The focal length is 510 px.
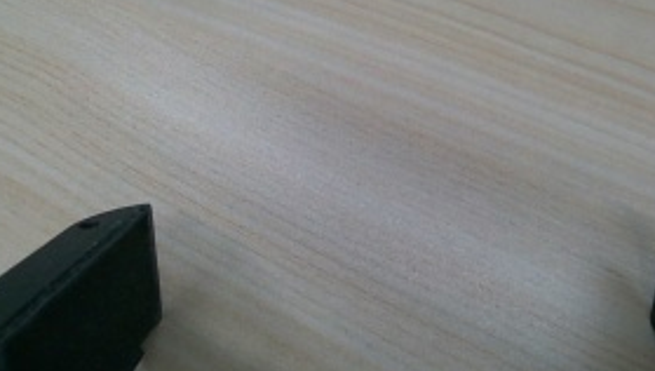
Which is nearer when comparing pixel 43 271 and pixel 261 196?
pixel 43 271

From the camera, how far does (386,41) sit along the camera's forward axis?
126 millimetres

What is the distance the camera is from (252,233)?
4.11 inches

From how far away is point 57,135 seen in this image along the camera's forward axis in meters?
0.117

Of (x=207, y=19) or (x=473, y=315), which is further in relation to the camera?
(x=207, y=19)

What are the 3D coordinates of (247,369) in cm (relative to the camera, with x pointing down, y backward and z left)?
(3.3, -9.3, 1.4)

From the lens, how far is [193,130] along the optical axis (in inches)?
4.57

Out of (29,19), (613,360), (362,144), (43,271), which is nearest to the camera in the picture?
(43,271)

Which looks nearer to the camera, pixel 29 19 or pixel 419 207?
pixel 419 207

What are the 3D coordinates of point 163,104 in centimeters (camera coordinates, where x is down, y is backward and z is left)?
(-1.9, -12.0, 3.8)

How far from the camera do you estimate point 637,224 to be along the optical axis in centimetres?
10.2

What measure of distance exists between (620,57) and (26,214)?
0.140 m

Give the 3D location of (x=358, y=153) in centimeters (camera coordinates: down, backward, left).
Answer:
(-0.7, -11.2, -0.7)

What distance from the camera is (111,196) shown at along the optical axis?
10.9 cm

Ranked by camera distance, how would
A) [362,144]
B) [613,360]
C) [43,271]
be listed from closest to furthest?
[43,271], [613,360], [362,144]

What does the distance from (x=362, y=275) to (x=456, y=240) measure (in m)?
0.021

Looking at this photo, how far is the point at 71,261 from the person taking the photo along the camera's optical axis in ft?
0.219

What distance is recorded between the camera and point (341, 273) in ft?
0.328

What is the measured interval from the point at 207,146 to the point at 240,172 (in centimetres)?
1.0

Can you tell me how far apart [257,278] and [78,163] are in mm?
48

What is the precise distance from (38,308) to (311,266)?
0.051 meters

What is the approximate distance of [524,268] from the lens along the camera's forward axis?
0.099 metres

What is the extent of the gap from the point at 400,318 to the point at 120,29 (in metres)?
0.099
